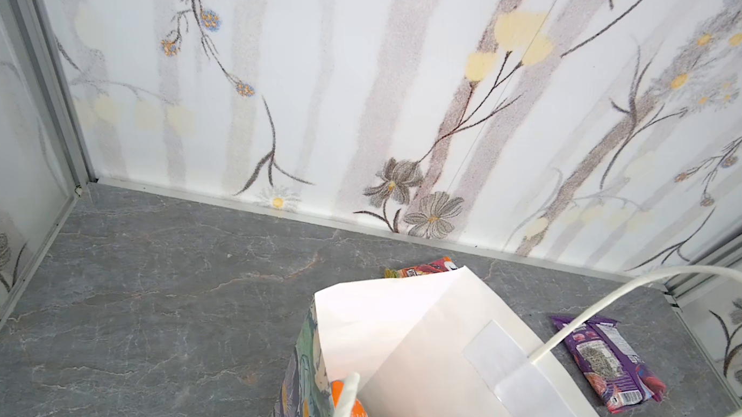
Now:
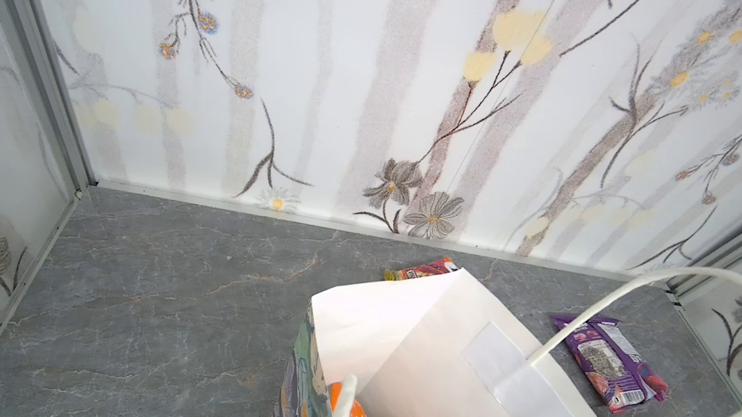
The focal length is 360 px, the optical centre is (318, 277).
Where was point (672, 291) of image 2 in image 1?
[670, 293]
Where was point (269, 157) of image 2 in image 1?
[270, 155]
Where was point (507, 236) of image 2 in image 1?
[507, 236]
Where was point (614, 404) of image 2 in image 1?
[613, 404]
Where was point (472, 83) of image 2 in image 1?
[474, 83]
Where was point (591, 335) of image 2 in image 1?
[590, 336]
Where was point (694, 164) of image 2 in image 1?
[693, 166]
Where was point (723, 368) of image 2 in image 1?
[720, 369]
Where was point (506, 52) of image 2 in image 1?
[508, 53]
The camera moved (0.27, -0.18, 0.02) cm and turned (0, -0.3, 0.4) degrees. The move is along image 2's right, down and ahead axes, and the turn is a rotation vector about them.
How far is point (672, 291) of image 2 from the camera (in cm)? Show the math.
Same point in image 1: (670, 293)
Lens distortion: small
Without the rotation = (670, 293) rotated by (0, 0.3, -0.4) degrees = (674, 291)
Parallax in x = 674 - 672 = 2 px, too small to triangulate
Depth by eye ≈ 73.3 cm
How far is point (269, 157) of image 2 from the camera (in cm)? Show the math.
Same point in image 1: (270, 155)
Lens distortion: small, but non-square pixels can throw off triangulation
Depth by eye ≈ 54.1 cm
